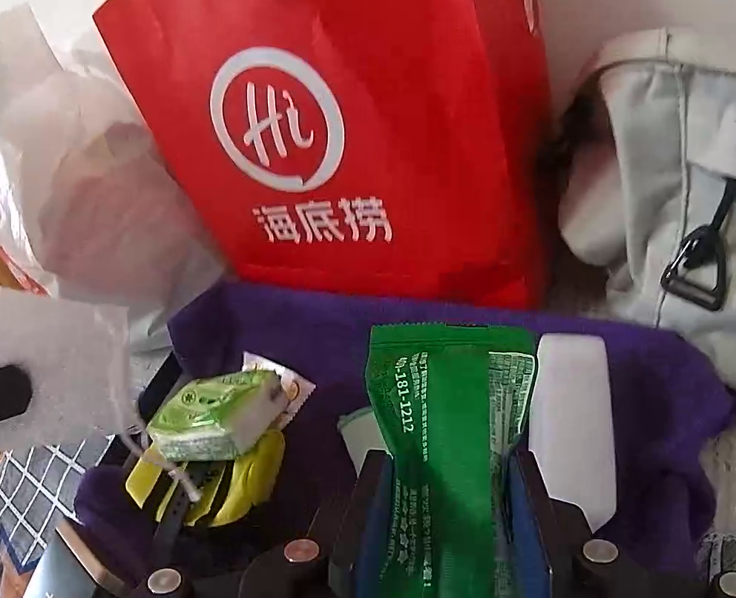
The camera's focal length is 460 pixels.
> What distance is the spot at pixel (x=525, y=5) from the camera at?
The spot at pixel (x=525, y=5) lies at roughly 19.4 centimeters from the camera.
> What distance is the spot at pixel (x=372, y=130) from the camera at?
The spot at pixel (x=372, y=130) lies at roughly 20.4 centimeters from the camera.
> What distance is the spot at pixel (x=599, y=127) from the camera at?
The spot at pixel (x=599, y=127) lies at roughly 21.0 centimeters from the camera.
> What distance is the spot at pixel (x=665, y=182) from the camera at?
The spot at pixel (x=665, y=182) lies at roughly 17.0 centimeters from the camera.
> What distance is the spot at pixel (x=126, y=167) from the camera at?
The spot at pixel (x=126, y=167) lies at roughly 32.7 centimeters from the camera.
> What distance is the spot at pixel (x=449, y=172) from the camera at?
The spot at pixel (x=449, y=172) lies at roughly 20.5 centimeters from the camera.
